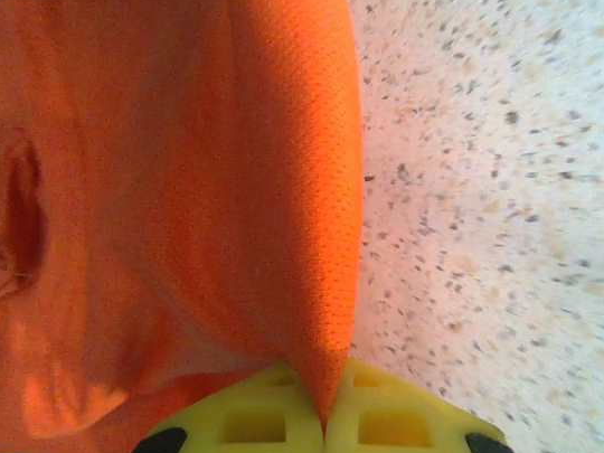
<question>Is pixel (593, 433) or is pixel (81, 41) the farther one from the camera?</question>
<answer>The farther one is pixel (81, 41).</answer>
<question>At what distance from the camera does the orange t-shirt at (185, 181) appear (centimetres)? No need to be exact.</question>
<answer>Around 15 cm.</answer>
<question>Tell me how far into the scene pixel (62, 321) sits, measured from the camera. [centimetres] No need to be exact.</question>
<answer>Roughly 21 cm from the viewpoint.</answer>
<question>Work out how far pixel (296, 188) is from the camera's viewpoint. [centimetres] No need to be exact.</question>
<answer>9 cm.</answer>
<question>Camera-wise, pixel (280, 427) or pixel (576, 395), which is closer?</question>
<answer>Pixel (280, 427), it seems.</answer>
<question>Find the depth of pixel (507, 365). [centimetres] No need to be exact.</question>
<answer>Around 13 cm.</answer>
